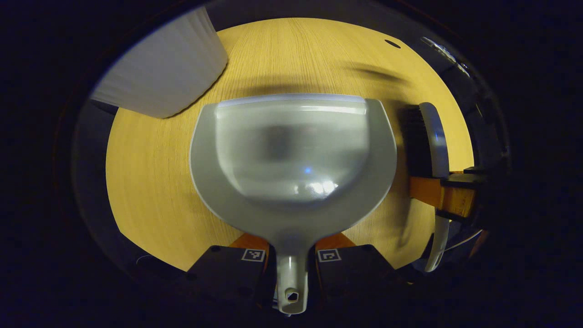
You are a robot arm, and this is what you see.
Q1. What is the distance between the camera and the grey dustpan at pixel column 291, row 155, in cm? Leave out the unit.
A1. 15.0

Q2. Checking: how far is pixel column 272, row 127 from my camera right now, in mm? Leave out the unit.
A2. 150

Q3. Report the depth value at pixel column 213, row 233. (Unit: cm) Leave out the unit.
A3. 15.1

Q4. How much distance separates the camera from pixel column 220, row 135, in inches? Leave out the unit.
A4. 5.9

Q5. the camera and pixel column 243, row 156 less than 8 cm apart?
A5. nope

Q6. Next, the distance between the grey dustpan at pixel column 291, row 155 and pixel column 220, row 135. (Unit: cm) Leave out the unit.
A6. 8.7

